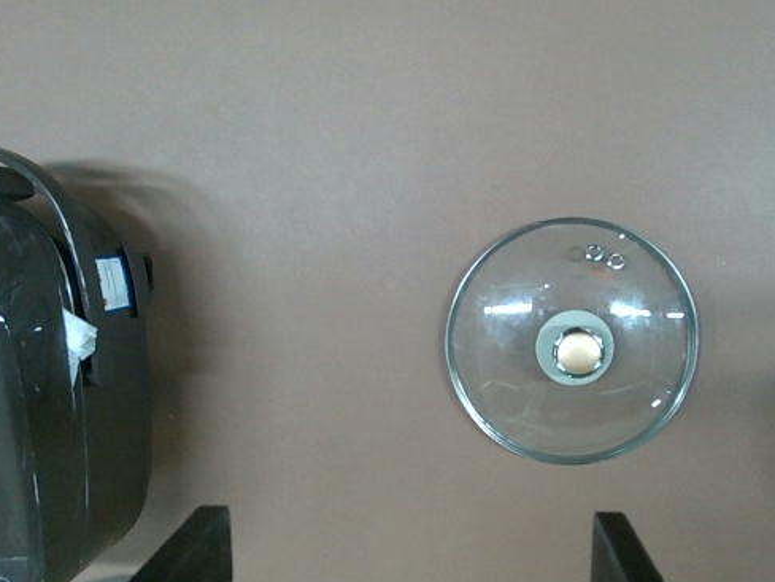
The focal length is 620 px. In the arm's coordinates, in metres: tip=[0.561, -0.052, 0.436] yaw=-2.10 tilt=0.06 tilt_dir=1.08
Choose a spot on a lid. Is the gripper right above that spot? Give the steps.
Lid: at (575, 337)
Spot straight below the gripper: (470, 335)
Gap right in the image ≈ 0.094 m
Gap up in the image ≈ 0.003 m
Image right, in the arm's axes = (cos(yaw), sin(yaw)) = (cos(-2.10), sin(-2.10)) = (-0.505, -0.863)
Image up, in the arm's axes = (-sin(yaw), cos(yaw)) = (0.863, -0.505)
Move = gap right × image right + gap up × image up = 0.094 × (-0.505, -0.863) + 0.003 × (0.863, -0.505) = (-0.045, -0.083) m
Goal = tip + move = (0.561, -0.052) + (-0.045, -0.083) = (0.516, -0.135) m
Distance to move = √((-0.045)² + (-0.083)²) = 0.094 m
Lined up (within 0.02 m)? 0.094 ≥ 0.02, so no
